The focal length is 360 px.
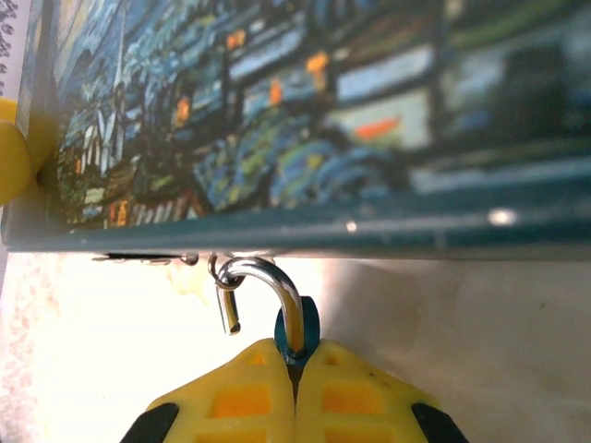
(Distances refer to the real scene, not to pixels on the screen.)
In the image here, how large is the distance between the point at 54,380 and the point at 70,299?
7.4cm

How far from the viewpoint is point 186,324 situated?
0.17 m

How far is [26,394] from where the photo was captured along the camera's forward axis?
37.4 centimetres

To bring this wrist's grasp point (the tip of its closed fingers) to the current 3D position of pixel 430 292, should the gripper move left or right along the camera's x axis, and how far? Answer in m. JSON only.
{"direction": "right", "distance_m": 0.034}

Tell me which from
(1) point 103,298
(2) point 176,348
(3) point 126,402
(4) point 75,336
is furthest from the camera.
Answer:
(4) point 75,336

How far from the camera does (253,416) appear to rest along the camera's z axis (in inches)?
2.39

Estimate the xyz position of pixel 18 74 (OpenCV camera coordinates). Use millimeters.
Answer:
(-432, -235, 559)

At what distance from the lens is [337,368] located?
0.08 metres

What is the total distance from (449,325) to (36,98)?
0.422 feet

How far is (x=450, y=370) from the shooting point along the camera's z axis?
0.287 ft

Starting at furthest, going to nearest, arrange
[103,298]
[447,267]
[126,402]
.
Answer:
1. [103,298]
2. [126,402]
3. [447,267]

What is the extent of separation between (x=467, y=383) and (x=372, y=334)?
0.03 m

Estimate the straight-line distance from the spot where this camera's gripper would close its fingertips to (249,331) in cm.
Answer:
5.1

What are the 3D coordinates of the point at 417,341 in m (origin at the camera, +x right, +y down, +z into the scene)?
(0.032, 0.030, 0.094)

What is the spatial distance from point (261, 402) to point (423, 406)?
0.100ft

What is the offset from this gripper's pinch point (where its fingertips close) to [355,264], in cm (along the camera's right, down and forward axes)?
(1.7, -2.3, 1.7)

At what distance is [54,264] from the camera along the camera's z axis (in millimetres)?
356

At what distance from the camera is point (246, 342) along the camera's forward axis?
0.464ft

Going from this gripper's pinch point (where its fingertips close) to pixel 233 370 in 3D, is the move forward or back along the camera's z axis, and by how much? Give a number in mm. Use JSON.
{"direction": "back", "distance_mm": 17}

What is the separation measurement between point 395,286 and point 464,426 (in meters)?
0.04

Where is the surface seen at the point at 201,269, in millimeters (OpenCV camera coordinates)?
(-44, 20, 169)

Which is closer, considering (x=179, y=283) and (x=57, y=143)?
(x=57, y=143)

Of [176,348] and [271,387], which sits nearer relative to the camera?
[271,387]

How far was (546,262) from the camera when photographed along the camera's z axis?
77 millimetres

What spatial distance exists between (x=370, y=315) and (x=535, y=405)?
43 millimetres

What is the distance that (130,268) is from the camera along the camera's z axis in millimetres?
226

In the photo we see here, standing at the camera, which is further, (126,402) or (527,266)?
(126,402)
